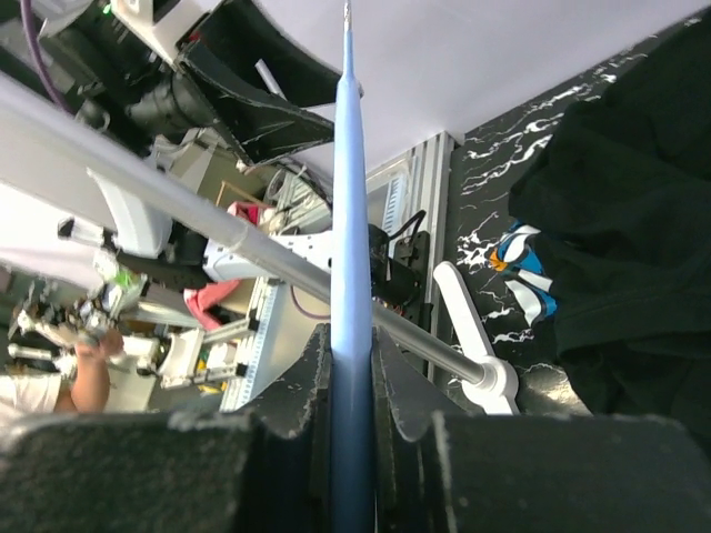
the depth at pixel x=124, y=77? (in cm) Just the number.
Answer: 35.5
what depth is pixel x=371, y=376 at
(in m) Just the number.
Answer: 0.110
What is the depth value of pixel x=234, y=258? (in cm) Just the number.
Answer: 61.3
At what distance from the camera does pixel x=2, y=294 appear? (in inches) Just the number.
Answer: 124.0
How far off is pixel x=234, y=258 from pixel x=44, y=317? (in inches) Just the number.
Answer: 28.5
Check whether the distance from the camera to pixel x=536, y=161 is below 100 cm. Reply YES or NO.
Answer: YES
